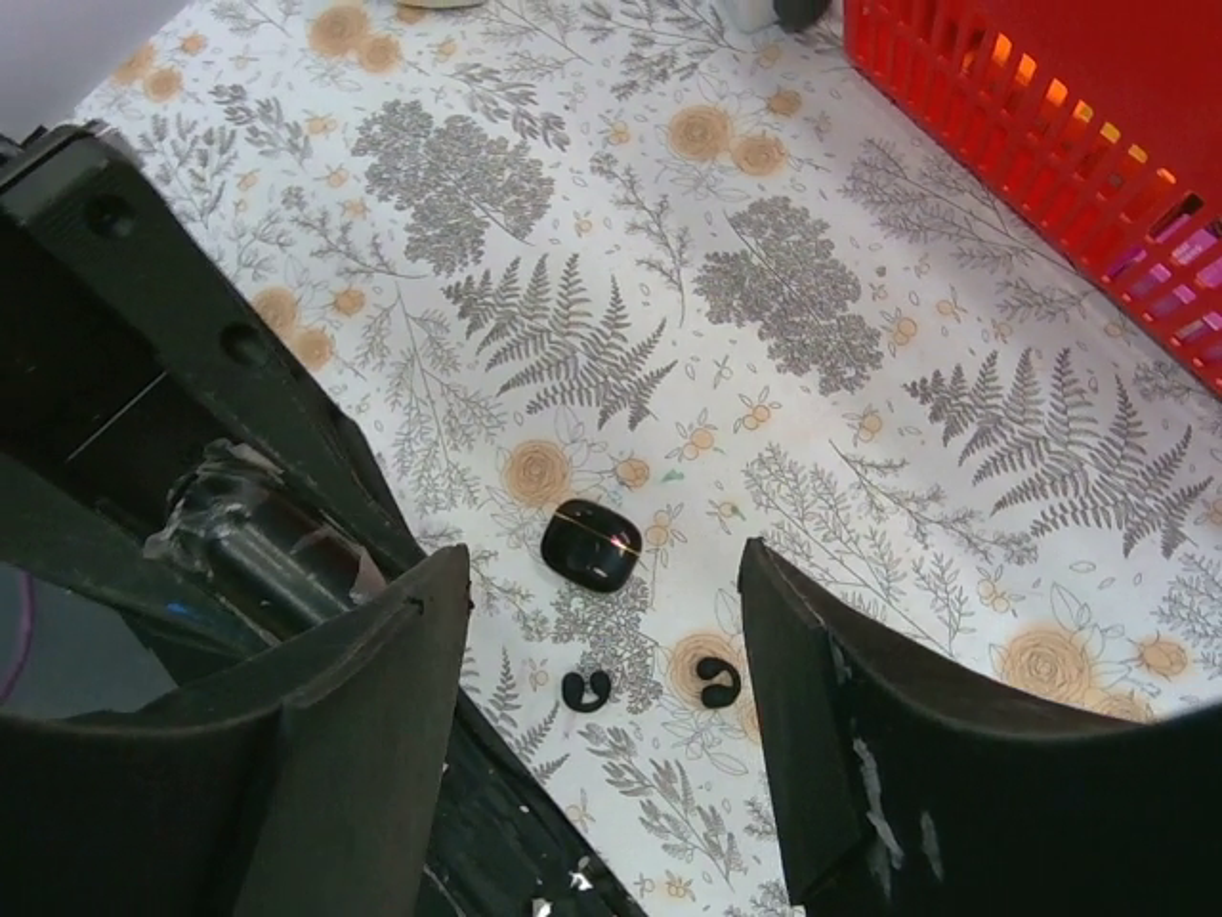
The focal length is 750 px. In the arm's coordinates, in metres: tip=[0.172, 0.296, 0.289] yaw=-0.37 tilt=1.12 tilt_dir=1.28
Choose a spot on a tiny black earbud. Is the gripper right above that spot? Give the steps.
Tiny black earbud: pixel (600, 682)
Where the gripper would land: (698, 620)
Error right in the picture ~ -0.054 m
Error up in the picture ~ -0.033 m
Picture right, in the arm's axes = (cos(yaw), sin(yaw)) = (cos(-0.37), sin(-0.37)) = (0.932, -0.362)
Picture up, in the arm's axes = (-sin(yaw), cos(yaw)) = (0.362, 0.932)
Move = error right * picture right + error up * picture up = -0.054 * (0.932, -0.362) + (-0.033) * (0.362, 0.932) = (-0.062, -0.011) m
Goal = tip + move = (0.172, 0.296) + (-0.062, -0.011) = (0.110, 0.285) m
Distance to move = sqrt((-0.062)**2 + (-0.011)**2) = 0.063 m
Lined up (within 0.02 m)? 0.063 >= 0.02, so no
